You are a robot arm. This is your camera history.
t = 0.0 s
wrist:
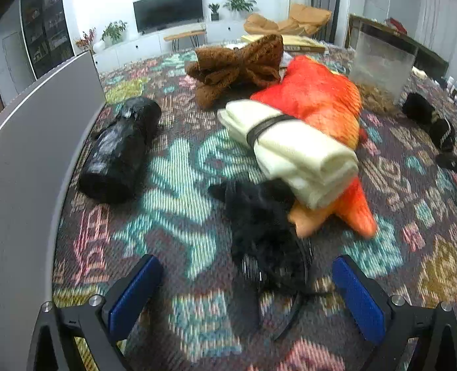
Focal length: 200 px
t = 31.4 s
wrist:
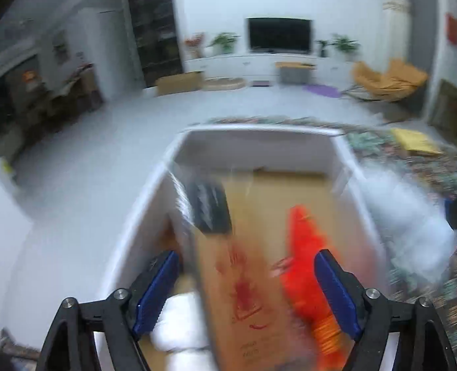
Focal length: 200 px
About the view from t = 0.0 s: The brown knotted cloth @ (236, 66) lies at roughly 19.2 cm from the camera.
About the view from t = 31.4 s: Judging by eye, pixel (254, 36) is 230.0 cm from the camera.
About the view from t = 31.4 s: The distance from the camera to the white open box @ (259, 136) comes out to 37.9 cm.
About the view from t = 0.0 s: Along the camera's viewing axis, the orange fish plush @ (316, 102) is 14.7 cm out.
